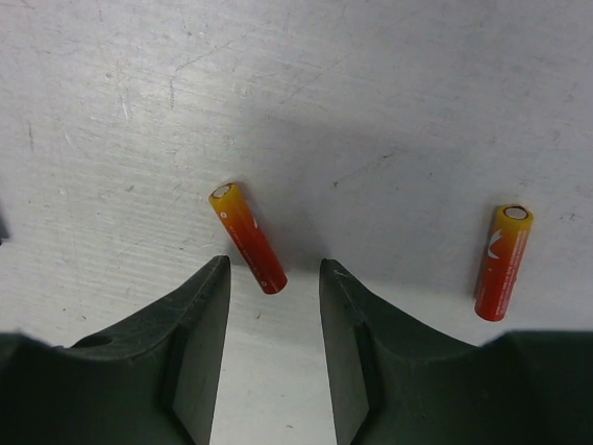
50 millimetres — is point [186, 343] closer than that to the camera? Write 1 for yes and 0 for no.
0

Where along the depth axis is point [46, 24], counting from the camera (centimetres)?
11.1 centimetres

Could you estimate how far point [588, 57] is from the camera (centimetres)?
10.7 centimetres

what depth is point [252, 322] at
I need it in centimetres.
17.2 centimetres

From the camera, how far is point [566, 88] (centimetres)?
11.2 centimetres

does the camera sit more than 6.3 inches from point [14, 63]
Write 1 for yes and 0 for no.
0

